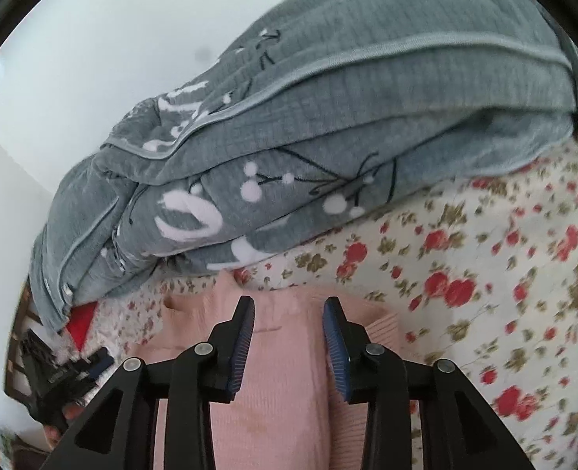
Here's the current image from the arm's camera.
Prompt: How far into the scene is the spot at <337, 263>, counting from the camera (cm)?
Response: 21.5

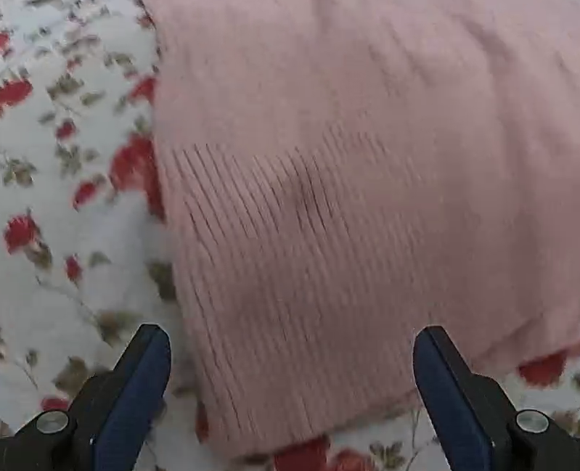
Prompt: How far into the scene is the spot at <270, 437>, counting from the camera (cm)?
Response: 12.4

